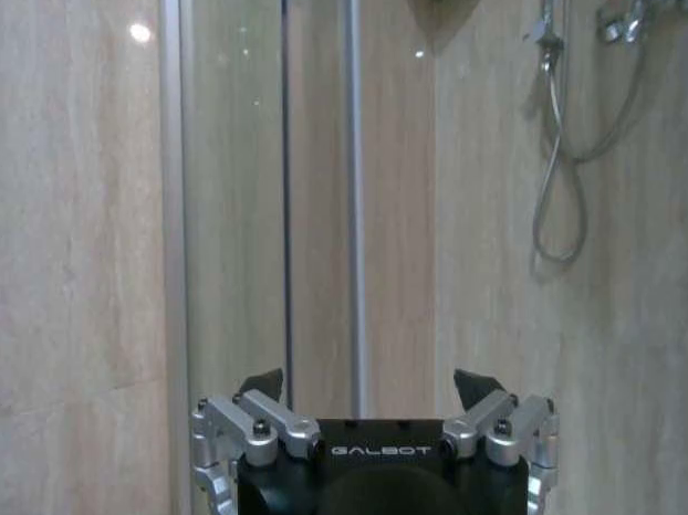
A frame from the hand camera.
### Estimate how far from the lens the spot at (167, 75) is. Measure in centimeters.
65.5cm.

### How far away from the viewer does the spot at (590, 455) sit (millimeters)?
854mm.

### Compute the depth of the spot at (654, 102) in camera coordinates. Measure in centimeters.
77.7cm.

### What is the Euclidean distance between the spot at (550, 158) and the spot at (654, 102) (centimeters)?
21.6cm.

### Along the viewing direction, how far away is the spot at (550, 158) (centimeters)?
92.6cm.

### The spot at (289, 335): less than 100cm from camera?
Yes.

